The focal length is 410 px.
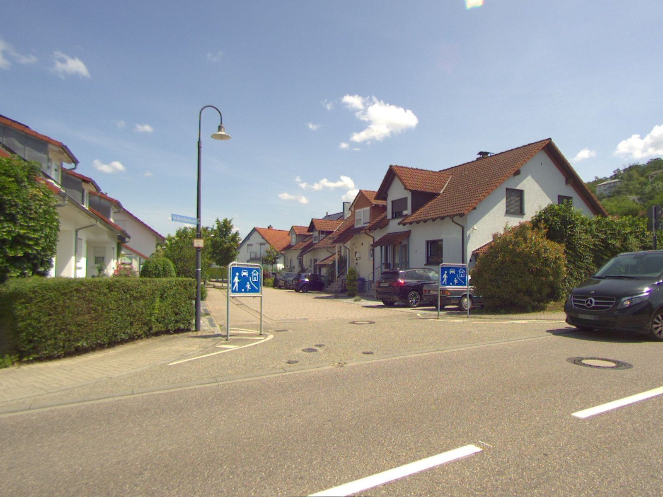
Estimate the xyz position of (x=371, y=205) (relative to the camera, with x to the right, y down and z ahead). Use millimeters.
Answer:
(3042, -3102, 30625)

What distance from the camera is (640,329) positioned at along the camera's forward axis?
832cm

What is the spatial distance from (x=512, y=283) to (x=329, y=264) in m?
20.3

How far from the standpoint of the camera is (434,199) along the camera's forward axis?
2322cm

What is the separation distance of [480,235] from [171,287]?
1597cm

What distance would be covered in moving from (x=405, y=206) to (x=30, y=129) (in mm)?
18094

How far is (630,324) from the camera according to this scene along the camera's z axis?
319 inches

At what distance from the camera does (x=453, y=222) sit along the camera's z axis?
20.8m

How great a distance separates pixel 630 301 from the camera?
8.19 m

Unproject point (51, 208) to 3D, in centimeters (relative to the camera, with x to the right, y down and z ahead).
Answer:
(-497, -68, 727)

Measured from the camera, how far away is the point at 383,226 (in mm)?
26449

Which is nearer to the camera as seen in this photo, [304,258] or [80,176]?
[80,176]

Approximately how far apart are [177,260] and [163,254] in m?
1.81

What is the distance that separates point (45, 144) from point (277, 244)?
46982mm

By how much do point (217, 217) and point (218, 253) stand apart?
12.1ft

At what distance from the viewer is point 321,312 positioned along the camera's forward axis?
14.2 m

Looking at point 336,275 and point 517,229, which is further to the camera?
point 336,275

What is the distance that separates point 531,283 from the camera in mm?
13425

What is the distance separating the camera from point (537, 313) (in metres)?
12.2

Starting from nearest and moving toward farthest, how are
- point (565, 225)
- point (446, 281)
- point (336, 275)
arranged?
point (446, 281) < point (565, 225) < point (336, 275)

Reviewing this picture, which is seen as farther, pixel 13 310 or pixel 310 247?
pixel 310 247

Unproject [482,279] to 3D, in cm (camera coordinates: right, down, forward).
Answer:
(516, 101, 1387)

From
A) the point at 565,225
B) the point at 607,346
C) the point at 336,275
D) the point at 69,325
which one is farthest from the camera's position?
the point at 336,275
